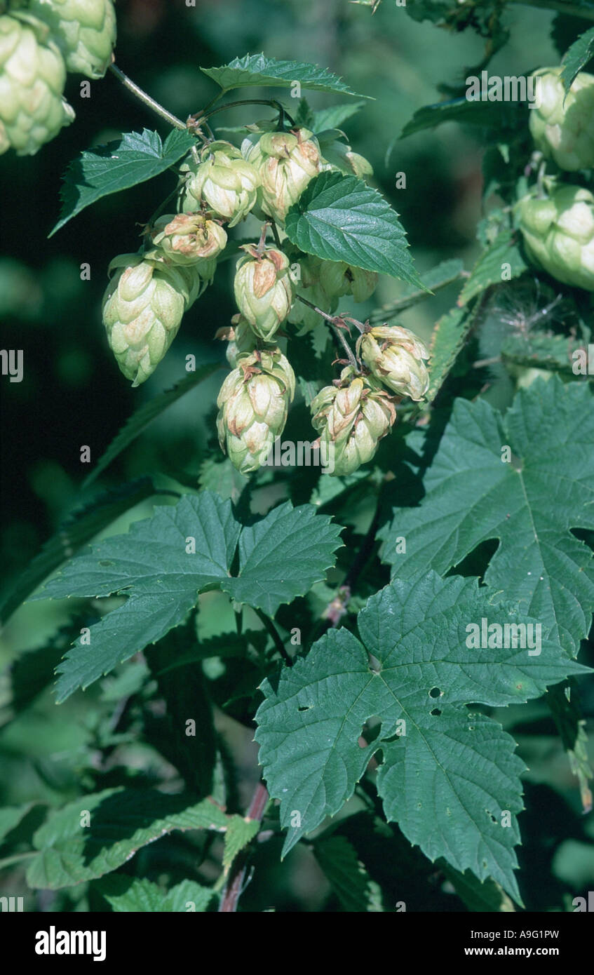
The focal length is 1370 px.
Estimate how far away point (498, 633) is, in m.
0.39
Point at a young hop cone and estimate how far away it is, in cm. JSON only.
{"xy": [145, 311], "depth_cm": 37.5}
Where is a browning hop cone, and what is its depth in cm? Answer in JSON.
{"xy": [254, 407], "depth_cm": 37.8}
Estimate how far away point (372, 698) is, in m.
0.40
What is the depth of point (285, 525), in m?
0.42
